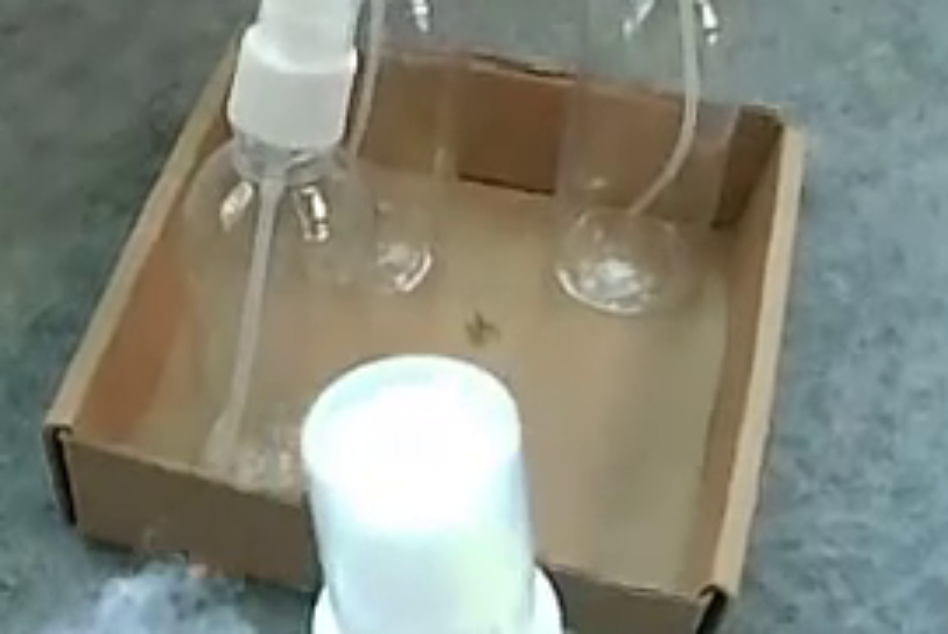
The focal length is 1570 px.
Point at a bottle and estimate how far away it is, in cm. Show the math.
Position in the image: (645, 141)
Edges: (590, 19), (720, 44)
Apparent size = √((720 − 590)² + (44 − 19)²) = 132 px
True size ≈ 3.1 cm
Depth = focal length × true size ÷ apparent size = 1570 × 3.1 ÷ 132 = 36.9 cm
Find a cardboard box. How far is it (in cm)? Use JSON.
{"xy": [645, 411], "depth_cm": 40.6}
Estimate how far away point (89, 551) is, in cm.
38.1
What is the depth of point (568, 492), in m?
0.390
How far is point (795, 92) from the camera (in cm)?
48.0
